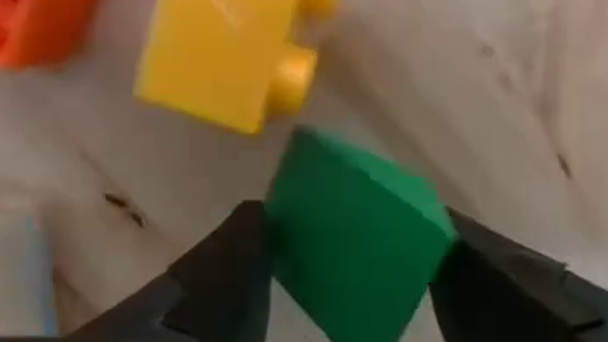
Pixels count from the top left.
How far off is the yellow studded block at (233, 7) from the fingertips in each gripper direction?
0.8 in left, 1.8 in up and 0.6 in back
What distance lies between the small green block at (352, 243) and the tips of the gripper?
about 0.6 in
